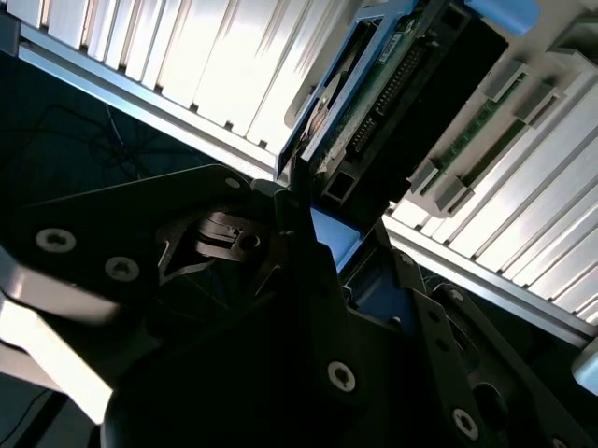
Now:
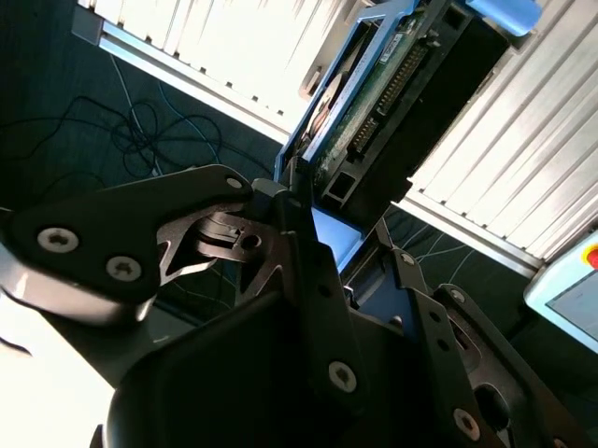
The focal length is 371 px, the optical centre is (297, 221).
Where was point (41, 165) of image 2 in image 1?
[14, 179]
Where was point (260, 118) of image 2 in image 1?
[237, 151]
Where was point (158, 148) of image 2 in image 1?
[140, 162]
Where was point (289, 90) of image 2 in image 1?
[273, 117]
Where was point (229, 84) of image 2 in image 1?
[194, 107]
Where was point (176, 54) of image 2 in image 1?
[121, 68]
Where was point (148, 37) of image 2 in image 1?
[82, 45]
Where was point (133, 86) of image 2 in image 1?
hidden
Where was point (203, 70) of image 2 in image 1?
[158, 89]
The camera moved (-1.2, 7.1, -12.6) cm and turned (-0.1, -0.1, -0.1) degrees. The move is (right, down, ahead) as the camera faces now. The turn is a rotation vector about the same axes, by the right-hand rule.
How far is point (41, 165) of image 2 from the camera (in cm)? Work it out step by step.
Same point in image 1: (14, 179)
Lens distortion: small
Corrected for the turn = (14, 179) rotated by (0.1, 0.1, 0.1) degrees = (15, 178)
Shift in x = 15 − 41 = -26 px
Pixels from centre = 15 − 297 = -282 px
Depth = (focal length × move right − pixels from centre × move ahead) / shift = (371 × (-1.2) − (-282) × (-12.6)) / (-26) = (-445.2 − 3553.2) / (-26) = -3998.4 / (-26) = 153.8 cm
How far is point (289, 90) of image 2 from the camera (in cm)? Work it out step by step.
Same point in image 1: (273, 117)
Lens distortion: small
Corrected for the turn = (273, 117) rotated by (0.1, 0.1, 0.1) degrees = (274, 116)
Shift in y = 116 − 90 = 26 px
Pixels from centre = 116 − 221 = -105 px
Depth = (focal length × move down − pixels from centre × move ahead) / shift = (371 × 7.1 − (-105) × (-12.6)) / 26 = (2634.1 − 1323) / 26 = 1311.1 / 26 = 50.4 cm
